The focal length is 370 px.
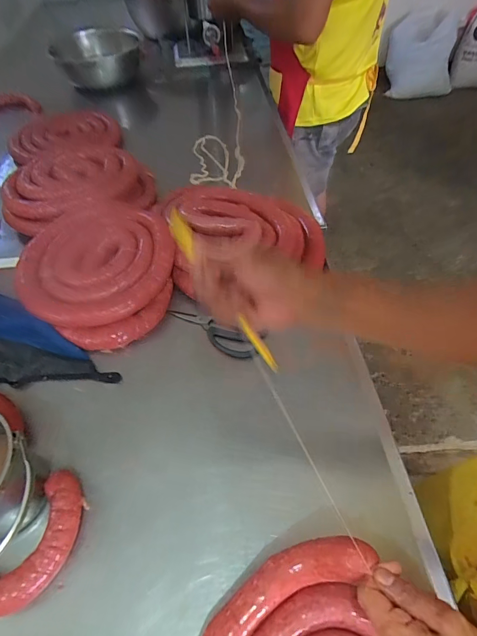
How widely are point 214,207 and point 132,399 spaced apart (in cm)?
42.8

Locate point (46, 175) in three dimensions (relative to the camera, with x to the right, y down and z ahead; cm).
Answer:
(-41.5, -30.9, 79.1)

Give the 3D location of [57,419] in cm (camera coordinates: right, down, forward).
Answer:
(-27.3, 15.4, 55.3)

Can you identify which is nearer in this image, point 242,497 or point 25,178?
point 242,497

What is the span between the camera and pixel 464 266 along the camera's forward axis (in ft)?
6.22

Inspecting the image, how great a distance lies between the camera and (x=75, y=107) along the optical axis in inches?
48.38

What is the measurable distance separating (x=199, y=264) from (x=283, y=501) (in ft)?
1.09

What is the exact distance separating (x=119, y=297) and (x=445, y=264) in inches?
69.53

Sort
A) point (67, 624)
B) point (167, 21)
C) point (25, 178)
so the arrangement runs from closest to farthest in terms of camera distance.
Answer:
point (67, 624) < point (25, 178) < point (167, 21)

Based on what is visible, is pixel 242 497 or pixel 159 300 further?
pixel 159 300

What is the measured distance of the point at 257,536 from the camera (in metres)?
0.46

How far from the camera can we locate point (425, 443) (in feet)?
4.35

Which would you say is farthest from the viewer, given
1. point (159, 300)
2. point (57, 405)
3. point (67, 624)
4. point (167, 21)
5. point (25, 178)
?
point (167, 21)

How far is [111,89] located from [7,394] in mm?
1066

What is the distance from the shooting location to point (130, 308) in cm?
62.2

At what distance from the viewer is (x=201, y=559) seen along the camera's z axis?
0.45 metres

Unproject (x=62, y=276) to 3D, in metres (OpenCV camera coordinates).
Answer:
(-0.304, -0.072, 0.635)

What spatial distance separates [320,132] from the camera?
3.878 ft

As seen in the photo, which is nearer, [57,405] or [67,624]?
[67,624]

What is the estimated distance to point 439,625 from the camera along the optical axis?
0.29 metres

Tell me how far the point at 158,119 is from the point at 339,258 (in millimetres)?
1081

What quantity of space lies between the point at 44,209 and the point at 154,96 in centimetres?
88.0

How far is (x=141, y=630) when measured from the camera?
0.41 m
